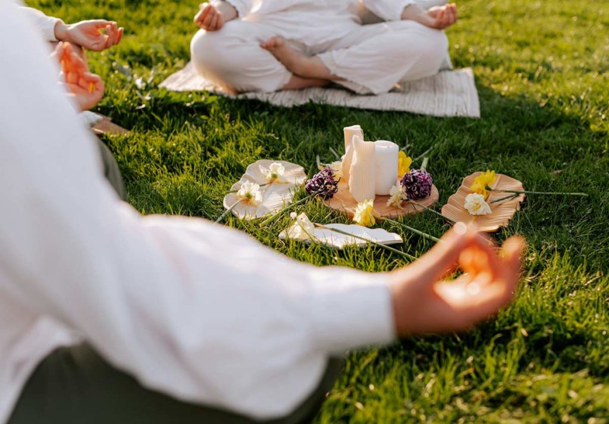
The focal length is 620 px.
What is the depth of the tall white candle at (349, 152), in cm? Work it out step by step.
Edges: (351, 126), (348, 181)
Actual span ≈ 18.4 cm
Apparent span = √((351 − 348)² + (181 − 126)²) = 55 px
Depth = focal length × actual span / apparent span = 620 × 18.4 / 55 = 207.4 cm
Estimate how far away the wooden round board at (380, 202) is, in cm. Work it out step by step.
Edges: (329, 199), (435, 202)
Actual span ≈ 33.7 cm
Apparent span = √((435 − 329)² + (202 − 199)²) = 106 px
Depth = focal length × actual span / apparent span = 620 × 33.7 / 106 = 197.1 cm
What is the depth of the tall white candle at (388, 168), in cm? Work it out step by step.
Edges: (386, 140), (387, 195)
Actual span ≈ 17.4 cm
Apparent span = √((387 − 386)² + (195 − 140)²) = 55 px
Depth = focal length × actual span / apparent span = 620 × 17.4 / 55 = 196.1 cm
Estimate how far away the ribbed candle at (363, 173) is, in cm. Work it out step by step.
Edges: (357, 136), (357, 203)
Actual span ≈ 20.6 cm
Apparent span = 203 − 136 = 67 px
Depth = focal length × actual span / apparent span = 620 × 20.6 / 67 = 190.6 cm
